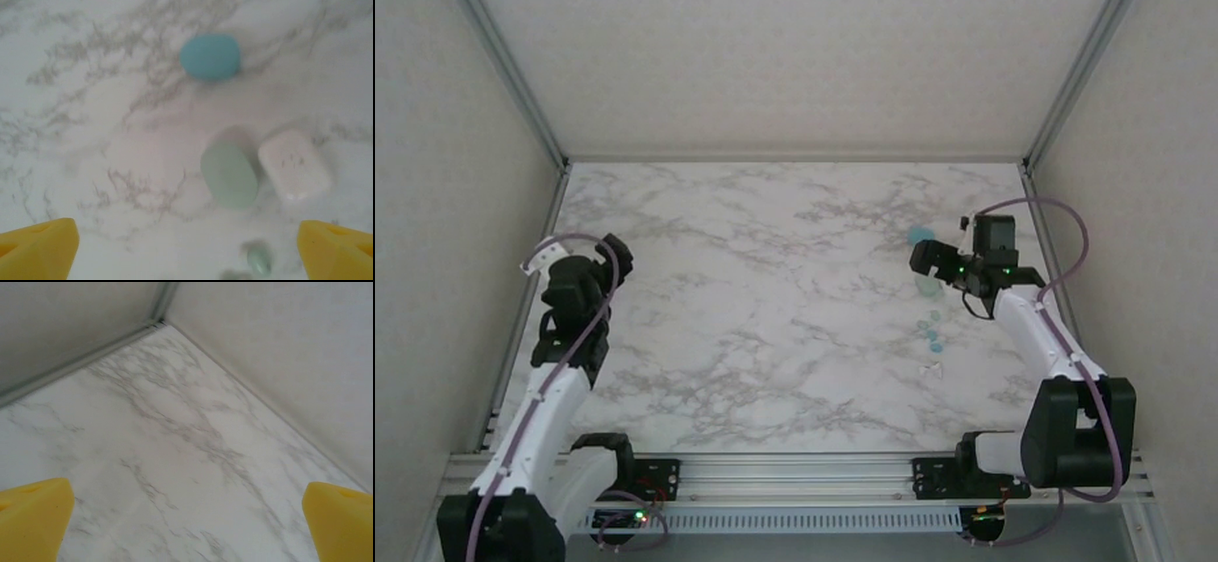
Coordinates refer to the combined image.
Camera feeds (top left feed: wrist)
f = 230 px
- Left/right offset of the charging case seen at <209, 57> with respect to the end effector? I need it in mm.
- Right 21 millimeters
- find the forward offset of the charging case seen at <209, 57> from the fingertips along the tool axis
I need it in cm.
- Roughly 16.4 centimeters
